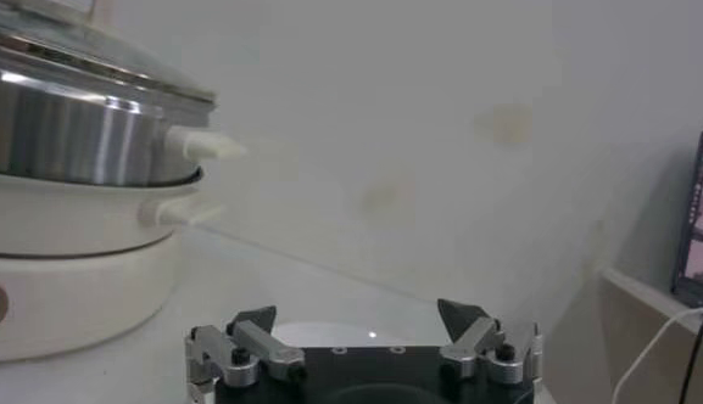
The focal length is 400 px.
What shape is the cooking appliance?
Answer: It is round, like a short, wide cylinder.
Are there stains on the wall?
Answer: Yes, a few faint brownish stains are visible on the wall.
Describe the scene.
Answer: A black and silver two-fingered gripper reaches over a white surface beside a plain, pale wall with a few faint stains. On the left stands a round, stacked cooking appliance with a steel upper section, white lower parts and a lid. Part of a screen and some cables show at the right edge.
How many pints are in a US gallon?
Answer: Eight pints
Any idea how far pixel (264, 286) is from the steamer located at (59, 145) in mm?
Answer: around 332 millimeters
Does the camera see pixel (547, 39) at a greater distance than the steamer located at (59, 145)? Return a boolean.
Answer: true
